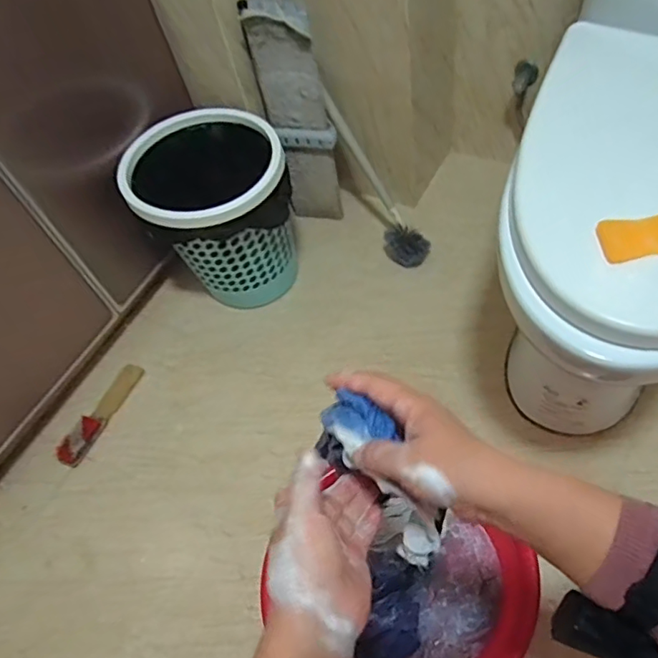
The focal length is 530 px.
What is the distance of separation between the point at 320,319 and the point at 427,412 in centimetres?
75.4

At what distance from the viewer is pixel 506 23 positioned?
1063 millimetres

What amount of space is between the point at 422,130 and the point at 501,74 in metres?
0.20

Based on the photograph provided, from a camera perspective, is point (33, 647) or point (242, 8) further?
point (242, 8)

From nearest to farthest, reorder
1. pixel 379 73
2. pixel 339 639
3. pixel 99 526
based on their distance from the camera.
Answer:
pixel 339 639 < pixel 99 526 < pixel 379 73

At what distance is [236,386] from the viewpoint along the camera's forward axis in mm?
1041

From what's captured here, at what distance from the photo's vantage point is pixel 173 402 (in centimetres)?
103.5

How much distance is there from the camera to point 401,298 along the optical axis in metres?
1.10

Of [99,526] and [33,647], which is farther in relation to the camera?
[99,526]

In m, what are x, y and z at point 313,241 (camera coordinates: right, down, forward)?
(-0.019, -0.175, 1.212)

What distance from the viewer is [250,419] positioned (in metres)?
0.98

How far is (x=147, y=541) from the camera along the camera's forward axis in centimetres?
89.3

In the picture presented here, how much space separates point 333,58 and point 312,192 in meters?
0.24

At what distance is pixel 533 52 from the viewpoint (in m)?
1.06

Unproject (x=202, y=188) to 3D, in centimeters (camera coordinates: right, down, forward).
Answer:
(-21.7, -24.4, 109.2)

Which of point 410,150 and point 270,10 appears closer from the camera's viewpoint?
point 270,10

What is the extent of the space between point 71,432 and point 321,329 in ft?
1.57

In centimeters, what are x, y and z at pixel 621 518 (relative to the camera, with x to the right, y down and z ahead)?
(17.6, 11.4, 28.1)

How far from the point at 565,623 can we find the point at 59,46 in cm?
146.5

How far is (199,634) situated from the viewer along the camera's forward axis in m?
0.78

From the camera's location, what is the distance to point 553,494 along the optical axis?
300 millimetres

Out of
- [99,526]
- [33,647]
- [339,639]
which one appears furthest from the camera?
[99,526]

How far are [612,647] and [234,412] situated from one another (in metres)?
0.79
